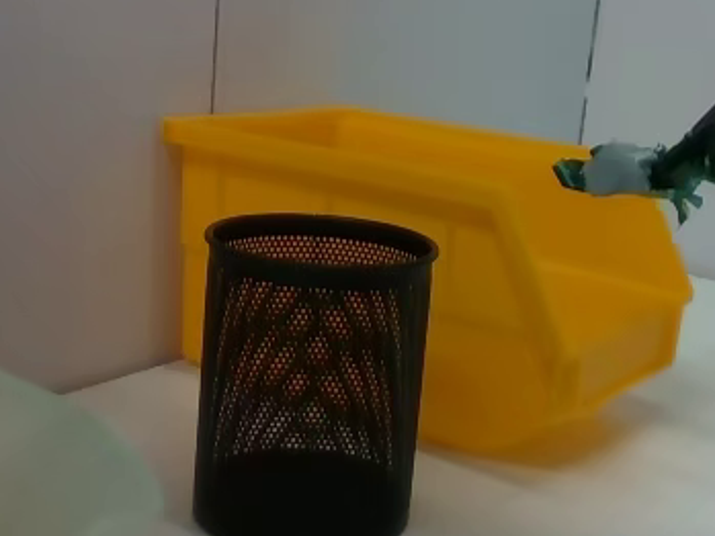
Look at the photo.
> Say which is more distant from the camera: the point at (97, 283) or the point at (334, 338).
point at (97, 283)
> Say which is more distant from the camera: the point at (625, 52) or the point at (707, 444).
point at (625, 52)
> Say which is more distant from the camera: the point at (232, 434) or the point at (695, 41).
point at (695, 41)
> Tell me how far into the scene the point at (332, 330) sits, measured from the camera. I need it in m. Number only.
0.414
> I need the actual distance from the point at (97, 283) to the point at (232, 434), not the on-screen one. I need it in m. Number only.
0.170
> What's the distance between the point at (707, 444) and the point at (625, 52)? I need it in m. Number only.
0.425
